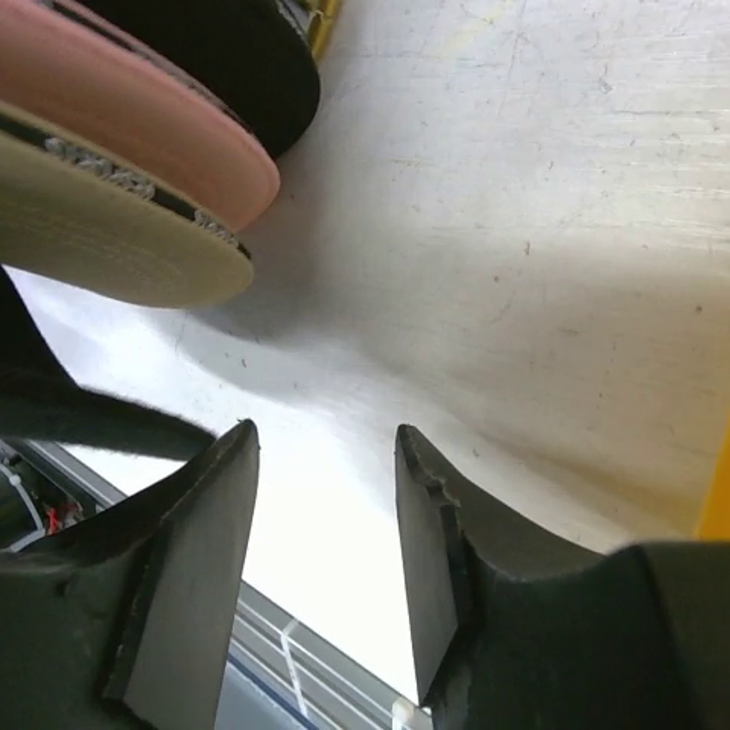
### Determine the left-right offset of the tan fabric baseball cap near [40, 201] from the fingertips. (in metres)
0.039 m to the left, more or less.

### you're the gripper. is the pink fabric cap near [17, 52] less than 0.04 m from your fingertips?
no

### What's the camera's distance to the tan fabric baseball cap near [40, 201] (metres)?
Roughly 0.087 m from the viewpoint.

